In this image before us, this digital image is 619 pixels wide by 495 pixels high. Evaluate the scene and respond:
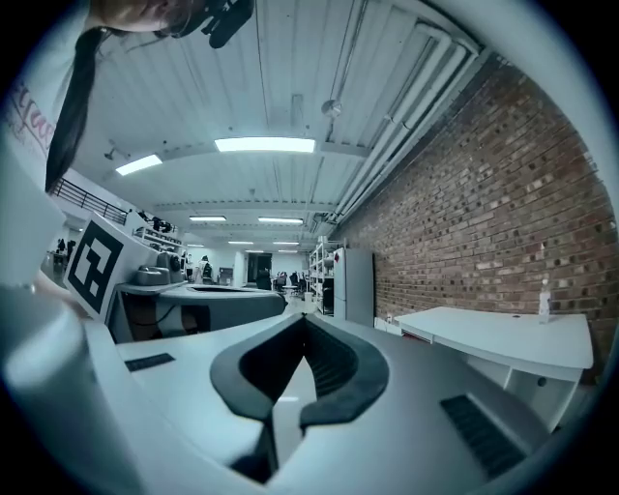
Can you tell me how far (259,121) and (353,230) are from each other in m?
2.844

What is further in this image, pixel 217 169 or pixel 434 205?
pixel 217 169

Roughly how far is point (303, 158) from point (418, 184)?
1.761 meters

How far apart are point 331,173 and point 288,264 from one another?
370.6cm

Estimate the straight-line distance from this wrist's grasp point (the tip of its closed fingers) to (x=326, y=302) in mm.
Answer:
3414

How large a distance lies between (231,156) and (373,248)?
2939 mm

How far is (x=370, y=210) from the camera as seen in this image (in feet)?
8.406

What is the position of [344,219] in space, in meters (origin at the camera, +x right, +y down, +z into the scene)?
(1.076, -0.636, 3.943)

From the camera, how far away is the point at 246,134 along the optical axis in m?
1.686

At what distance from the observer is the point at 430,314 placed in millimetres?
899

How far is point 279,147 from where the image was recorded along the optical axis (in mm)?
1559

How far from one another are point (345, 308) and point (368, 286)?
523 millimetres

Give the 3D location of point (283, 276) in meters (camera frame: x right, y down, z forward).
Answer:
(-0.821, 1.234, 5.306)

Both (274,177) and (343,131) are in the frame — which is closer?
(343,131)

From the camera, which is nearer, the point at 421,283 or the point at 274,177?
the point at 421,283

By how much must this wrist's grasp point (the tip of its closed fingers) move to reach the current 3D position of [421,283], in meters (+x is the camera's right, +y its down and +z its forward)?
(1.288, 0.403, 1.240)

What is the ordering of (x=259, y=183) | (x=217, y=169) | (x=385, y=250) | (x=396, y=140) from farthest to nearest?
(x=259, y=183)
(x=217, y=169)
(x=385, y=250)
(x=396, y=140)

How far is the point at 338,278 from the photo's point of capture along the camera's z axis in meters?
2.449

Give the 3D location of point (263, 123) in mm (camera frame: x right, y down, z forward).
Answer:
(-550, -1554, 1544)

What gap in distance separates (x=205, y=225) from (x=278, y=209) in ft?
8.739

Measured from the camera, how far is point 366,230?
2.747 m

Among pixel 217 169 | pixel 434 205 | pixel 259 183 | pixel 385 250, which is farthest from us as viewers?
pixel 259 183

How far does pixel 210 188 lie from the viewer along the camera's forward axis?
2.927 m

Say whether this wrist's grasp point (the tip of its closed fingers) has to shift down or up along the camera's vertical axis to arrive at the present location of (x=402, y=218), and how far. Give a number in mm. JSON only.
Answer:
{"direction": "up", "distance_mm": 368}

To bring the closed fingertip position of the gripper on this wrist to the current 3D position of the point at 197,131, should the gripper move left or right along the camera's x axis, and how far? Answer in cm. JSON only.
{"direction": "left", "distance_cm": 151.9}

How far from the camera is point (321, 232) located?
15.269 ft

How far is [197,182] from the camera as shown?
2658 mm
